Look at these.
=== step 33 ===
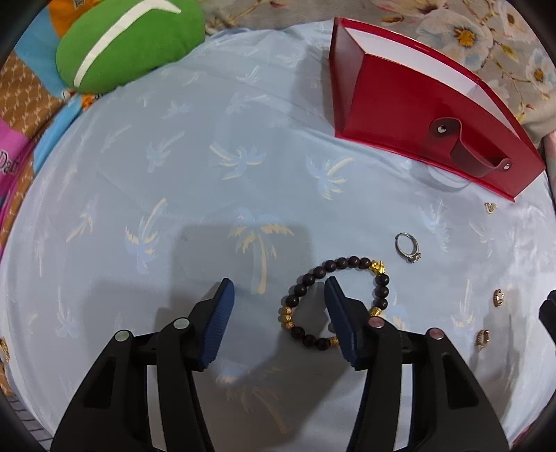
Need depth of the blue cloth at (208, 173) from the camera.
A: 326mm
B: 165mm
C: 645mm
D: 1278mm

B

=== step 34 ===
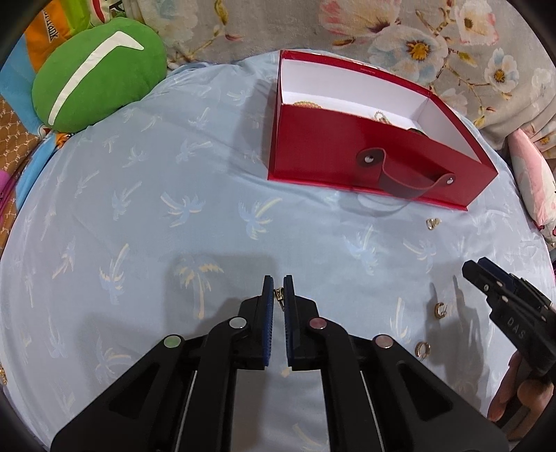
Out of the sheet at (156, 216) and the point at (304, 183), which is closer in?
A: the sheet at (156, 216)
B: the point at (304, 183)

A

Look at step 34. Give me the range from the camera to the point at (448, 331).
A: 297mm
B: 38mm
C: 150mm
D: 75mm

C

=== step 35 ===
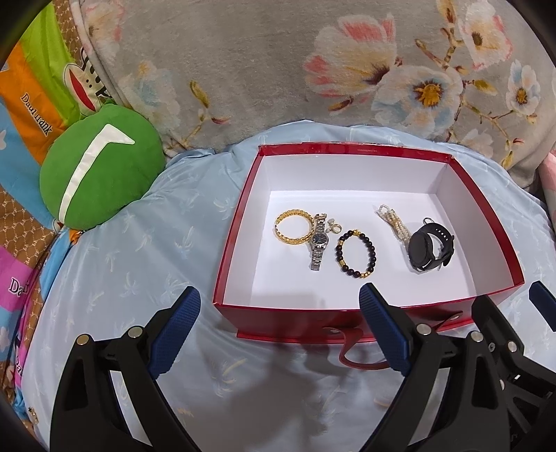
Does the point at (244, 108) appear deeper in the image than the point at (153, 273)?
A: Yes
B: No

A

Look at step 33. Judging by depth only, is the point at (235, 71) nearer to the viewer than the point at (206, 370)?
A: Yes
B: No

B

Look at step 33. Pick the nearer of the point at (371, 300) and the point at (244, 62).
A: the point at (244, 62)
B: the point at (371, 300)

B

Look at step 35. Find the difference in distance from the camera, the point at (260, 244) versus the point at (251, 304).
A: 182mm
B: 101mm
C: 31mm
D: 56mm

D

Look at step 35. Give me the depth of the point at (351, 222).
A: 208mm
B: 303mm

B

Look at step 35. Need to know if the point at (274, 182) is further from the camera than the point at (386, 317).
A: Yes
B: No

A

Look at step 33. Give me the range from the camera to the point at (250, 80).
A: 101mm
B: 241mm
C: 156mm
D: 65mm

B

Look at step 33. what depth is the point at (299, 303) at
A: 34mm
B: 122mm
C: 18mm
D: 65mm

B

